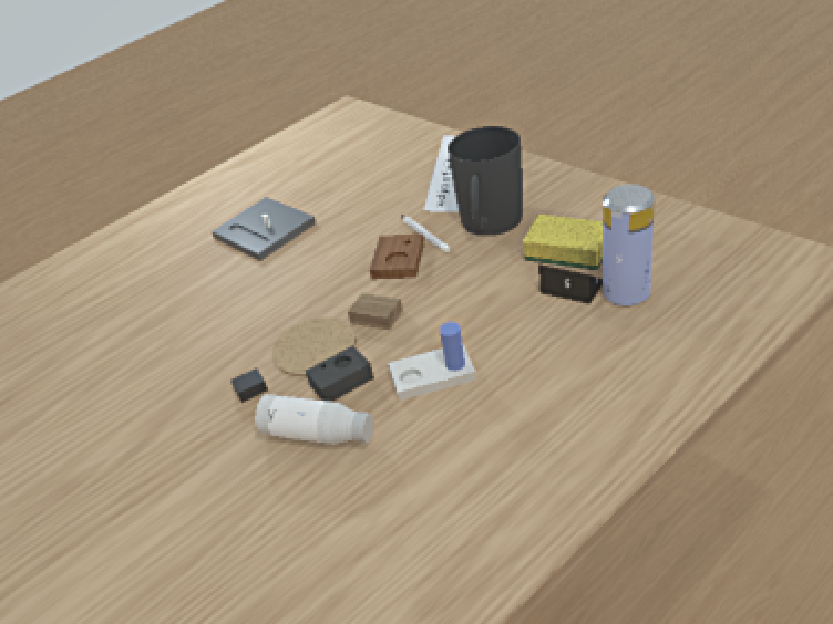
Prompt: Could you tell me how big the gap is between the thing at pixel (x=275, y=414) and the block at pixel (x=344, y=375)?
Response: 21 mm.

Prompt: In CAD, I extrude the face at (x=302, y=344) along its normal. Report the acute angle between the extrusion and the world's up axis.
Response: 0°.

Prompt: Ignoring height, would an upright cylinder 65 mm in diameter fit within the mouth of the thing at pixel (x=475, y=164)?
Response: Yes.

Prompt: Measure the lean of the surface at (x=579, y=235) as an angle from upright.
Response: 89°.

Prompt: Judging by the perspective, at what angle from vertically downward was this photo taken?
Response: 52°.

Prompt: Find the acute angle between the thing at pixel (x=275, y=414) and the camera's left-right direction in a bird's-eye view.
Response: 17°.

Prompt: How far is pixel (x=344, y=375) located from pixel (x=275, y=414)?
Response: 94 mm.

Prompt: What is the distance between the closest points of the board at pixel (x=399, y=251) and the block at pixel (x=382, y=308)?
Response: 53 mm.

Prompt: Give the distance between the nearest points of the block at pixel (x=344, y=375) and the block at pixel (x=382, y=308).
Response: 58 mm.

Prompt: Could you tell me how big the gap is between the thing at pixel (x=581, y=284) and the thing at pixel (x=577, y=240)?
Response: 9 mm.

